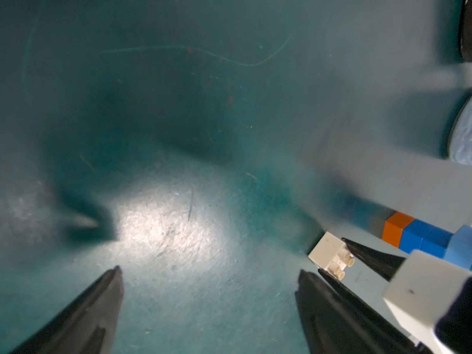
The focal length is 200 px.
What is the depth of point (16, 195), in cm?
8.6
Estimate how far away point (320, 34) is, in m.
0.13
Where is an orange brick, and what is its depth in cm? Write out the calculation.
Location: (399, 220)
Endpoints: (387, 242), (404, 213)
Span in pixels = sqrt((404 - 387)^2 + (242 - 213)^2) = 34 px
Actual span ≈ 4.3 cm
Distance = focal length * actual span / span in pixels = 200 * 4.3 / 34 = 25.3 cm
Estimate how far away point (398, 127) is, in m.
0.21
